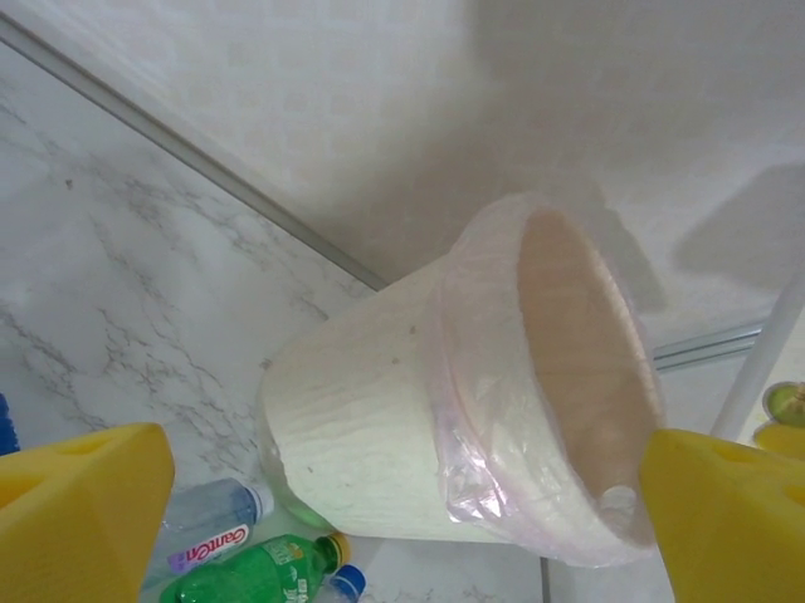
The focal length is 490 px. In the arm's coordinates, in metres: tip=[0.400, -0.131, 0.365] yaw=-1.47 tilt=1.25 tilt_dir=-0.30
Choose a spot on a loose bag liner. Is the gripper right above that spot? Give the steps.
Loose bag liner: pixel (459, 415)
Where the gripper would land: left of the image
Offset right in the image ≈ 0.165 m
Offset up in the image ≈ 0.070 m
Image right, in the arm's axes = (cos(yaw), sin(yaw)) = (cos(-1.47), sin(-1.47)) = (0.101, -0.995)
Image up, in the arm's axes = (-sin(yaw), cos(yaw)) = (0.995, 0.101)
Move = offset right * image right + offset up * image up = 0.165 * (0.101, -0.995) + 0.070 * (0.995, 0.101) = (0.086, -0.157) m
Goal = tip + move = (0.400, -0.131) + (0.086, -0.157) = (0.486, -0.288) m
Length of the move = sqrt(0.086^2 + (-0.157)^2) = 0.179 m
Lined up (within 0.02 m)? 0.179 >= 0.02, so no
